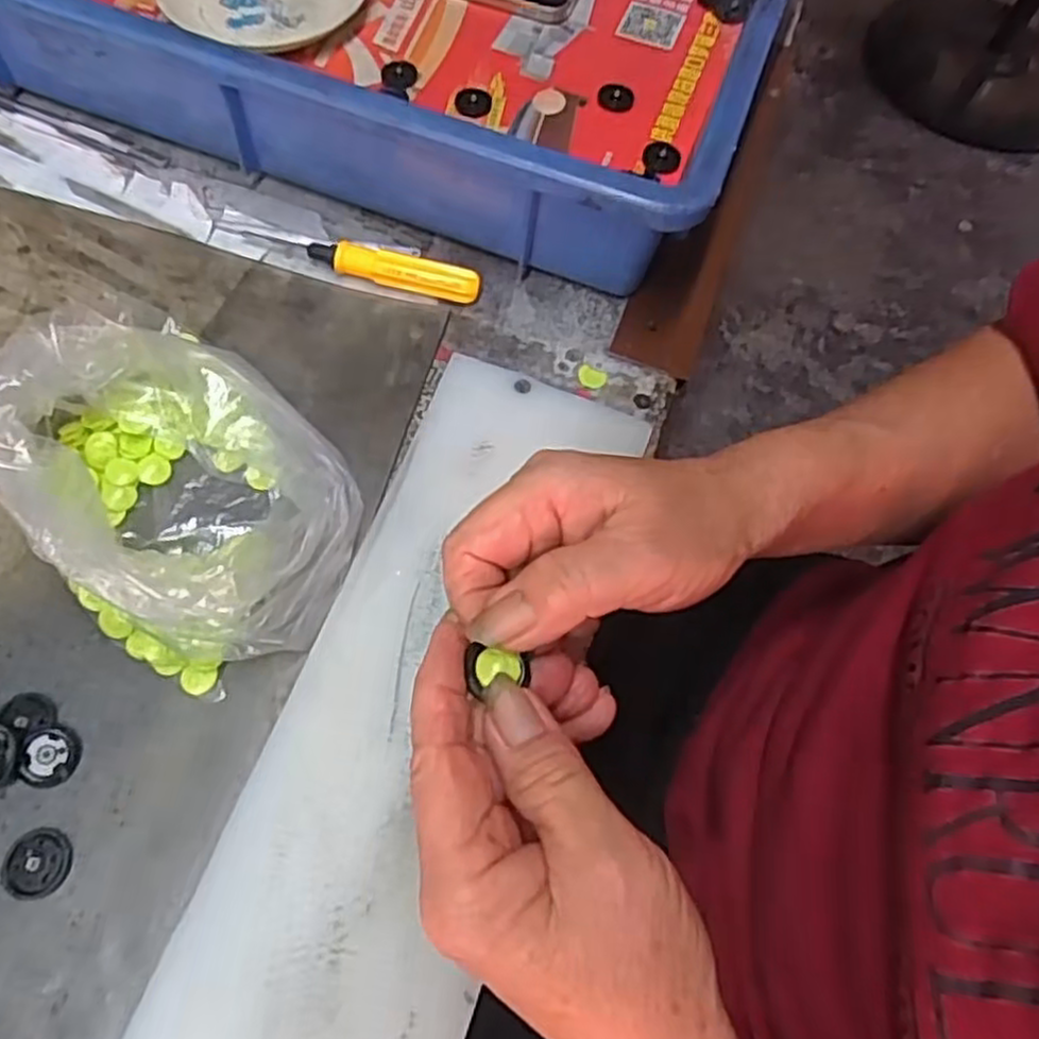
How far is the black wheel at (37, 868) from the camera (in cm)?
25.8
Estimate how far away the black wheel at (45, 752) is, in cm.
27.3
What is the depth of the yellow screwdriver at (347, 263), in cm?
37.6
